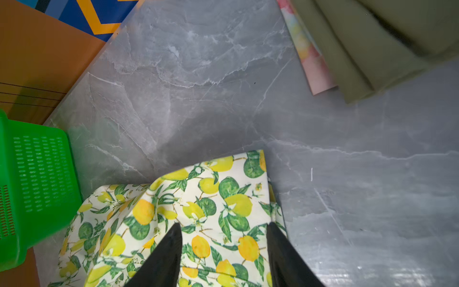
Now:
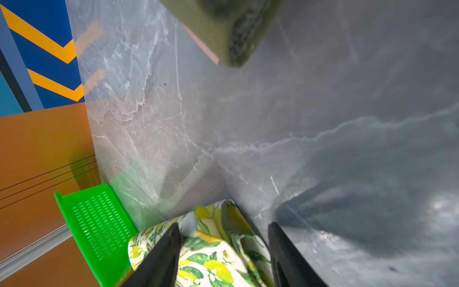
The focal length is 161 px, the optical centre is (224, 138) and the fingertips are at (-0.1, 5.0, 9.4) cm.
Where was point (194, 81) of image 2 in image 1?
[285, 94]
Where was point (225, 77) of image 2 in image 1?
[315, 103]
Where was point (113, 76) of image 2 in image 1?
[192, 48]
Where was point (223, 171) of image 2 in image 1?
[273, 156]
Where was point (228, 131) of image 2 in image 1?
[295, 132]
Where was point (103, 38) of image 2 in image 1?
[204, 20]
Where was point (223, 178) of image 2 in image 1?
[270, 161]
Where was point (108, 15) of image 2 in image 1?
[226, 13]
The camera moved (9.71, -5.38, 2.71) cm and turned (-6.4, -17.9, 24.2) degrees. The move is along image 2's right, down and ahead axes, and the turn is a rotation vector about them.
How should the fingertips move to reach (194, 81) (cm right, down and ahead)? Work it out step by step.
In image 1: (285, 94)
Lens distortion: small
Corrected for the turn = (285, 94) rotated by (6.4, 17.9, -24.2) degrees = (321, 26)
Disparity in x = 321 - 194 = 127 px
Pixels from centre = 321 - 224 = 97 px
Depth = (focal length × move right - pixels from centre × move ahead) / disparity = (161 × 9.71 - 97 × 2.71) / 127 = (1563.31 - 262.87) / 127 = 1300.44 / 127 = 10.2 cm
Right of the camera ≈ -1.9 cm
Down from the camera ≈ -3.4 cm
Offset = (right, down, depth) - fingertips = (-1.9, -3.4, 10.2) - (-0.1, 5.0, 9.4) = (-1.8, -8.4, 0.8) cm
Between the fingers? no
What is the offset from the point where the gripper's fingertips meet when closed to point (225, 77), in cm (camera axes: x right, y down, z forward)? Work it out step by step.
In image 1: (315, 103)
Lens distortion: small
Corrected for the turn = (315, 103) rotated by (6.4, 17.9, -24.2) degrees = (367, 13)
Disparity in x = 367 - 225 = 142 px
Pixels from centre = 367 - 224 = 143 px
Depth = (focal length × move right - pixels from centre × move ahead) / disparity = (161 × 9.71 - 143 × 2.71) / 142 = (1563.31 - 387.53) / 142 = 1175.78 / 142 = 8.3 cm
Right of the camera ≈ 0.1 cm
Down from the camera ≈ -2.9 cm
Offset = (right, down, depth) - fingertips = (0.1, -2.9, 8.3) - (-0.1, 5.0, 9.4) = (0.2, -7.9, -1.1) cm
Between the fingers? no
